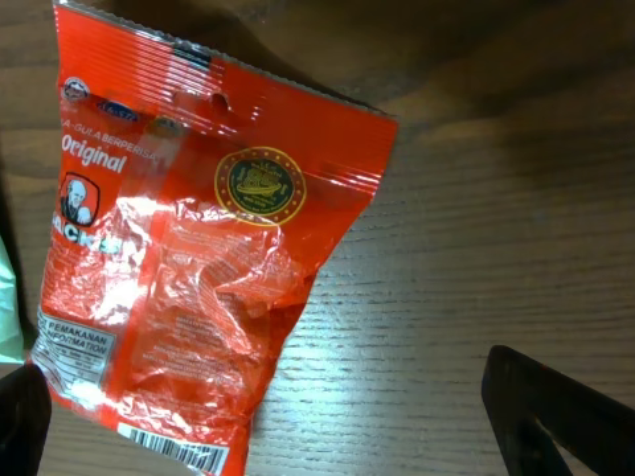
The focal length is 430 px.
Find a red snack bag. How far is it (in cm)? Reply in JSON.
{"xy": [225, 164], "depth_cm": 13.6}
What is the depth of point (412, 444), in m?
0.18
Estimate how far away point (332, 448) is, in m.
0.19
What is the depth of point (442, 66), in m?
0.13
